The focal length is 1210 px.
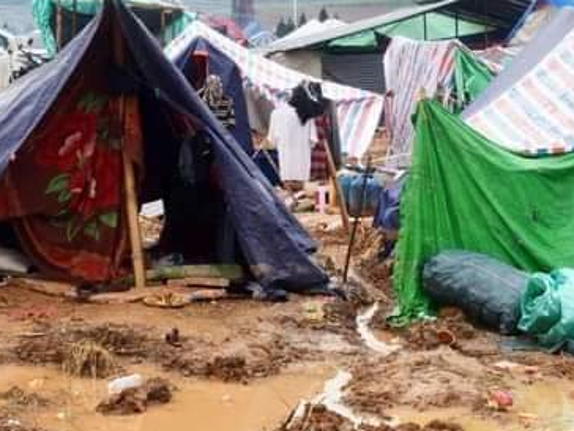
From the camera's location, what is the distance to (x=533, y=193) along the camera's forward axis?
360 inches

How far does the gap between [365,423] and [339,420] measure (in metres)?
0.14

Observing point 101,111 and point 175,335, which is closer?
point 175,335

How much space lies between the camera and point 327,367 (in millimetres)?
7335

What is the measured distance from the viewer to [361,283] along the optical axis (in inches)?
384

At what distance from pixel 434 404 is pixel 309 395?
0.73 m

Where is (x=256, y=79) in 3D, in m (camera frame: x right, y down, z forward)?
(-0.39, -1.74, 15.46)

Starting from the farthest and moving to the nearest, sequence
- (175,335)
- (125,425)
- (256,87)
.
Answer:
1. (256,87)
2. (175,335)
3. (125,425)

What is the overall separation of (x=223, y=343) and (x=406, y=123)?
10.1 meters

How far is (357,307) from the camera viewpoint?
8.91 m

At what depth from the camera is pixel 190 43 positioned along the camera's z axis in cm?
1585

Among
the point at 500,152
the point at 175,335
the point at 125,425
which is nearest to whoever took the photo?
the point at 125,425

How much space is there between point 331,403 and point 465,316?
82.7 inches

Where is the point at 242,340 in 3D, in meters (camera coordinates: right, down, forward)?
(-0.29, 0.80, 7.79)

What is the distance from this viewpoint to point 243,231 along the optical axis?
8.85m

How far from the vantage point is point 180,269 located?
912 cm

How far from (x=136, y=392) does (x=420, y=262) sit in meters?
2.83

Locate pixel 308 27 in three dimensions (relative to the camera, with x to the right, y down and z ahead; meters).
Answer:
(0.52, -4.60, 29.44)

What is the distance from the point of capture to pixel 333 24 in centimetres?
2790

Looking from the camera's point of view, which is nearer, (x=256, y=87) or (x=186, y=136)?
(x=186, y=136)

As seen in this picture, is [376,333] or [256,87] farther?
[256,87]

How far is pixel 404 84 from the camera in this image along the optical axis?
17.9m

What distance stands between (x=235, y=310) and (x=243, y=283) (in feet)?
1.73
